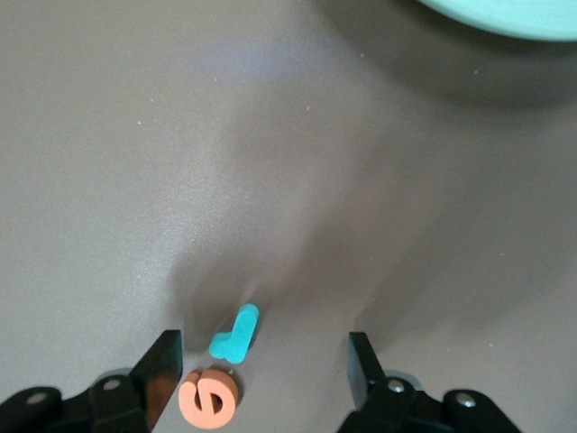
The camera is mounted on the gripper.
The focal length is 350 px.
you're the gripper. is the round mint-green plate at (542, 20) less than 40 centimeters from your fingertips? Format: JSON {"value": true}
